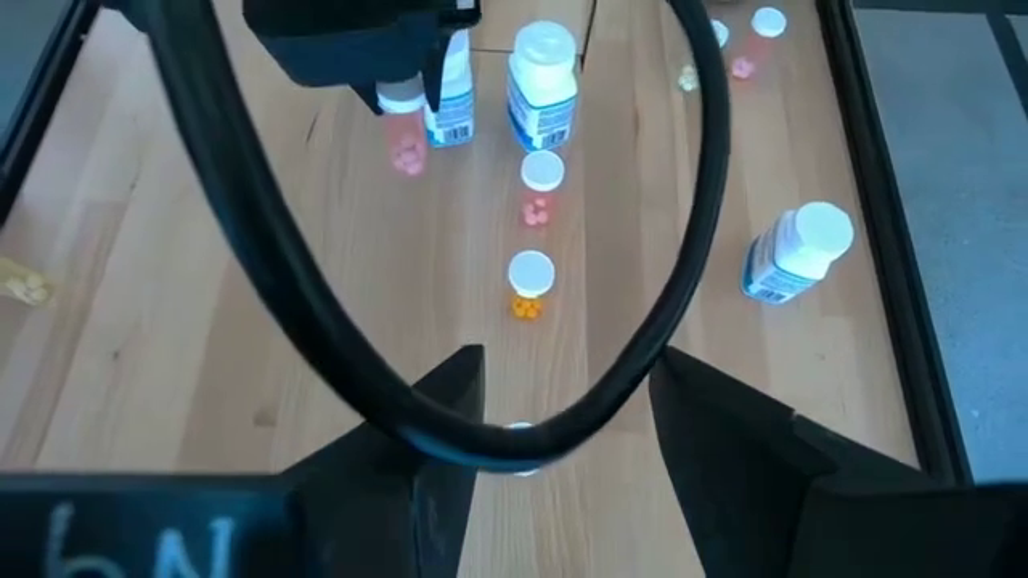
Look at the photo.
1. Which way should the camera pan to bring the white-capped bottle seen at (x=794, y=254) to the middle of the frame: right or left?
Right
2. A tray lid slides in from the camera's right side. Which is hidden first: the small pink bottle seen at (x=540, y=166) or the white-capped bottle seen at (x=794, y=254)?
The white-capped bottle
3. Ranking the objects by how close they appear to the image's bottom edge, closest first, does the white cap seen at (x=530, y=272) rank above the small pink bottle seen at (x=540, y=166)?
Yes
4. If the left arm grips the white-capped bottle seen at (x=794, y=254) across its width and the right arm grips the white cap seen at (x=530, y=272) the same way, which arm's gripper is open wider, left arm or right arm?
Left arm
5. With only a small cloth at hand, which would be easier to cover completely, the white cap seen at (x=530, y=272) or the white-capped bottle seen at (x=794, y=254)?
The white cap
